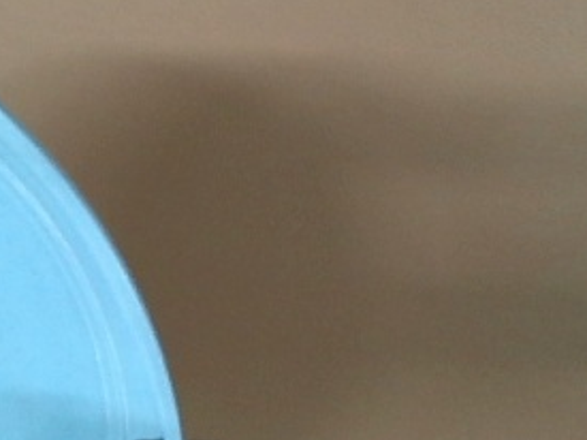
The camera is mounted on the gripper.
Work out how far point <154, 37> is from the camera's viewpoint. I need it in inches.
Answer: 13.3 in
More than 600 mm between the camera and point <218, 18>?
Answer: Nope
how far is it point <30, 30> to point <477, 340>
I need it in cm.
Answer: 23.4 cm
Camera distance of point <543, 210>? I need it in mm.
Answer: 354 mm
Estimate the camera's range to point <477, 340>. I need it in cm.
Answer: 37.1 cm
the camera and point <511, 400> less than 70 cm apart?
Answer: Yep
